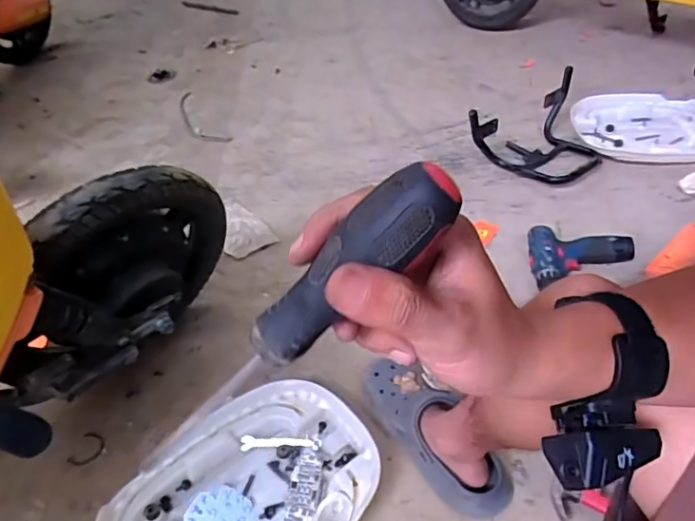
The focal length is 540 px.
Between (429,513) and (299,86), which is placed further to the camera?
(299,86)

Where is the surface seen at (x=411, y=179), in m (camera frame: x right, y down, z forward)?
(0.024, -0.030, 0.197)

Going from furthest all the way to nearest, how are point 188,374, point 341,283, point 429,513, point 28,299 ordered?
1. point 188,374
2. point 429,513
3. point 28,299
4. point 341,283

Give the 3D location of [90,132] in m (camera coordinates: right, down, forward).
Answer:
(-0.685, -0.343, 1.487)

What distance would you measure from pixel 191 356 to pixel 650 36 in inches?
71.30

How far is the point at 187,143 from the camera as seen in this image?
1392mm

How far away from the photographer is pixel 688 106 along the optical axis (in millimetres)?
1373

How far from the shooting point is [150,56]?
1.740 meters

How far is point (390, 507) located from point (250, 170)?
84.4 centimetres

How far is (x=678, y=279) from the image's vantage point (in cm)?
31.7

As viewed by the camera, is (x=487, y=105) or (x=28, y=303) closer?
(x=28, y=303)

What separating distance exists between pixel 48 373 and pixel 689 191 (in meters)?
1.233

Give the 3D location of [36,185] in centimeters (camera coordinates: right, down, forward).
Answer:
(-71.9, -17.3, 129.7)

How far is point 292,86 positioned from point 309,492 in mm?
1238

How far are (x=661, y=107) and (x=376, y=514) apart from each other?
4.212ft

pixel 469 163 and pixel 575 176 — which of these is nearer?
pixel 575 176

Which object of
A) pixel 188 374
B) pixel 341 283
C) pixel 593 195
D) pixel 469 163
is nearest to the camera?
pixel 341 283

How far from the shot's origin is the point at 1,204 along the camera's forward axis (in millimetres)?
440

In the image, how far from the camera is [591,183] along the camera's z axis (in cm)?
117.7

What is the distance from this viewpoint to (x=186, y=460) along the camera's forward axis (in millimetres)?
765

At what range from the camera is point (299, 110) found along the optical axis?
1.510 meters

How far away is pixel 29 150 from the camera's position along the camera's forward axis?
141.3 cm

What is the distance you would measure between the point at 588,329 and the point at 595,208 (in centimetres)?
96.0
